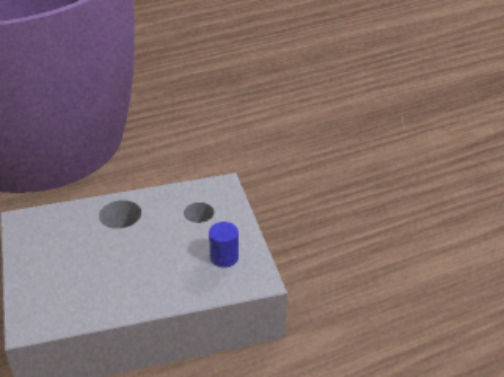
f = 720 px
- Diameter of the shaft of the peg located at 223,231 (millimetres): 12
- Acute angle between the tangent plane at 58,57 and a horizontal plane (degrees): 88
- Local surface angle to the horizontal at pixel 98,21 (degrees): 89
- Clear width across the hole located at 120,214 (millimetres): 19
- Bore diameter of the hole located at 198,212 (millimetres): 14
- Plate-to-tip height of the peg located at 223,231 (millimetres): 15
